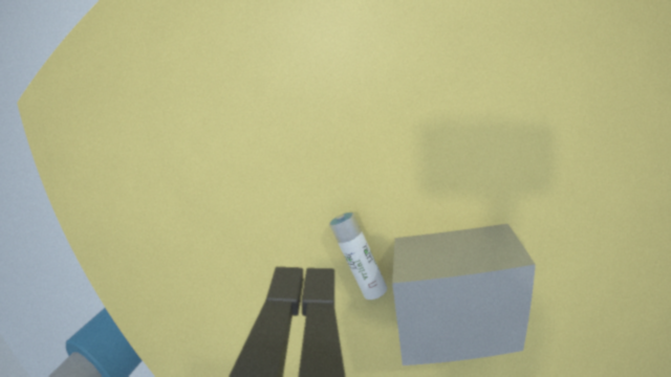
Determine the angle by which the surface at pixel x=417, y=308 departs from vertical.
Approx. 90 degrees.
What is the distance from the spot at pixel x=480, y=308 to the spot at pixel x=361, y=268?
Approx. 6.6 cm.
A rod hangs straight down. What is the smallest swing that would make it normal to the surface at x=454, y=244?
Approx. 90 degrees.
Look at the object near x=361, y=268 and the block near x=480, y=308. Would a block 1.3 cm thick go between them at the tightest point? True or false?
False.
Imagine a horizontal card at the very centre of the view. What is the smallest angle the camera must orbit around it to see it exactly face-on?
Approx. 21 degrees.
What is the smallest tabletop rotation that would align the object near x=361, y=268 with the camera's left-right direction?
Approx. 65 degrees.
